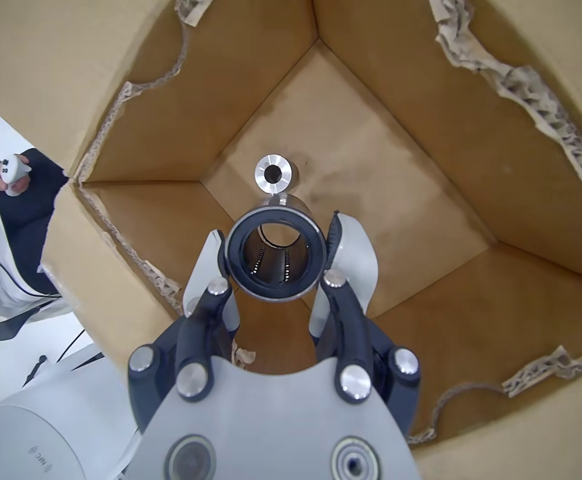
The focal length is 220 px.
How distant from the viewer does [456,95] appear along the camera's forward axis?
116mm

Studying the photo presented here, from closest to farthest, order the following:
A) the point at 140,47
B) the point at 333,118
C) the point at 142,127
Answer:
the point at 140,47
the point at 142,127
the point at 333,118

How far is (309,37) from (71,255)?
0.977 feet

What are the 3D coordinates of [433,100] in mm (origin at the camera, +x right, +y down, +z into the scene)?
(102, -88, 139)

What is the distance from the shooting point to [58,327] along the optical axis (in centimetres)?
75.0

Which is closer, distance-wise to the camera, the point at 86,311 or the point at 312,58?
the point at 86,311

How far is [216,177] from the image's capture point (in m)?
0.286

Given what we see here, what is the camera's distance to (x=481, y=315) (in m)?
0.164

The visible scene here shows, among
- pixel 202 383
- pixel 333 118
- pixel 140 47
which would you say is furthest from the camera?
pixel 333 118

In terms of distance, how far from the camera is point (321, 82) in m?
0.229

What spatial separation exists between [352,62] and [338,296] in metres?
0.225

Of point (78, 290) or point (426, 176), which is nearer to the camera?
point (78, 290)

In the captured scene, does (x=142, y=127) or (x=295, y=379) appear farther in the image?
(x=142, y=127)

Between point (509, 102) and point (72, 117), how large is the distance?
0.248 meters

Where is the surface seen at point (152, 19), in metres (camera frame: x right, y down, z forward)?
(-0.072, -0.115, 0.109)

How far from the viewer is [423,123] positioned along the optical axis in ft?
0.577

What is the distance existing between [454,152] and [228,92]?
7.92 inches

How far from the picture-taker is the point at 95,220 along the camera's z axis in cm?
15.4

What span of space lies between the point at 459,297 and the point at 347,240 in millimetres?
186

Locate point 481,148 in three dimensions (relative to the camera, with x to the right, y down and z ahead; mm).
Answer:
(130, -53, 133)

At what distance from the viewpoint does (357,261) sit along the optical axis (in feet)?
0.291

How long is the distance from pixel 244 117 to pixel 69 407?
51.2 centimetres

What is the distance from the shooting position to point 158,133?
0.175 m
